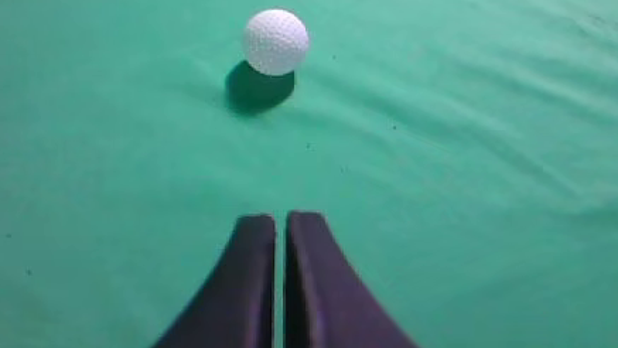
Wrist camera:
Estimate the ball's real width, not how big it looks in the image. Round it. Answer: 4 cm
